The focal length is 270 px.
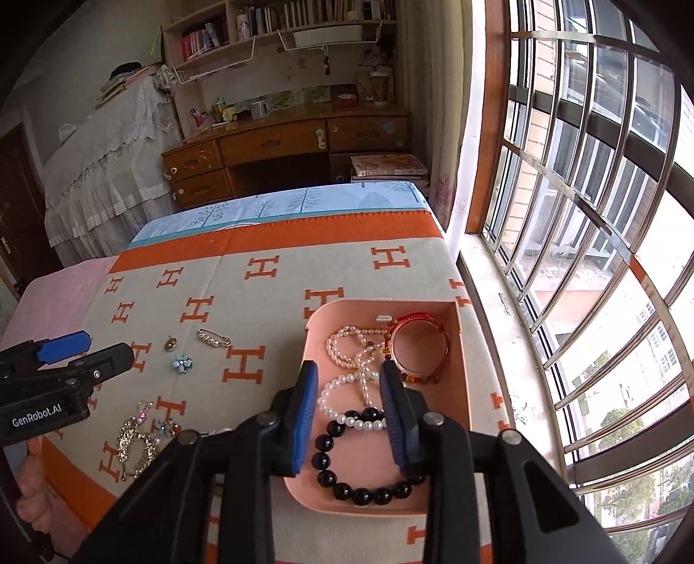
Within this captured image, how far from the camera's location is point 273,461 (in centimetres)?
6.5

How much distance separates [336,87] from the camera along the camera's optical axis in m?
1.155

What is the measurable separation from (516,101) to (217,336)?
96.5cm

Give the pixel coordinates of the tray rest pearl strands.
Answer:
(347, 347)

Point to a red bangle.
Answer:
(421, 352)

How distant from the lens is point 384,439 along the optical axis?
0.637 feet

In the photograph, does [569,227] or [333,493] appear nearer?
[333,493]

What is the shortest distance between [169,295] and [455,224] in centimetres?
75.2

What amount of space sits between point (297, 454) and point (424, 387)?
0.178m

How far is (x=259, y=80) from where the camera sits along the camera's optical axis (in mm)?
1091

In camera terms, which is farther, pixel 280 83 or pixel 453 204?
pixel 280 83

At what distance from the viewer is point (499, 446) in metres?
0.062

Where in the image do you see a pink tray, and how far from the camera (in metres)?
[456, 347], 0.208 metres

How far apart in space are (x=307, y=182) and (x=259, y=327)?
1.109 metres

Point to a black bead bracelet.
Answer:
[360, 493]

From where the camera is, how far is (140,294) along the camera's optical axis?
1.126 ft

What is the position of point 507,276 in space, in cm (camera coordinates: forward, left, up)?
(76.3, -52.6, 7.5)

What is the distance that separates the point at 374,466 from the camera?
17.9 centimetres

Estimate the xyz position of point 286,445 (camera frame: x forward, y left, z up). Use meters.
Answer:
(0.069, 0.018, -0.044)

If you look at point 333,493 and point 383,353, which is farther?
point 383,353

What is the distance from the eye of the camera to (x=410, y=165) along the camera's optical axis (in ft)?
2.695
